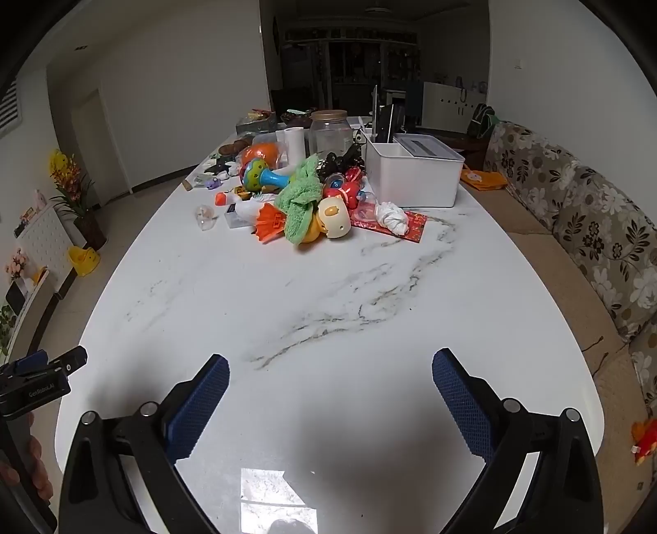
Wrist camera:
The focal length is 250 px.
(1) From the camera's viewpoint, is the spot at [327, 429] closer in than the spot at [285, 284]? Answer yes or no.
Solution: Yes.
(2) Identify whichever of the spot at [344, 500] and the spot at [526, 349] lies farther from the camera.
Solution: The spot at [526, 349].
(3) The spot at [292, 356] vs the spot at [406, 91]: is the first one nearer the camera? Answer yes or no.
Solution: Yes.
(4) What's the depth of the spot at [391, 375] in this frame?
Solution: About 9.5 in.
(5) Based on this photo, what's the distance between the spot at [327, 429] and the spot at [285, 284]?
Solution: About 7.7 in.
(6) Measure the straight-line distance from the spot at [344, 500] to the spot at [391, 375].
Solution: About 5.3 in.
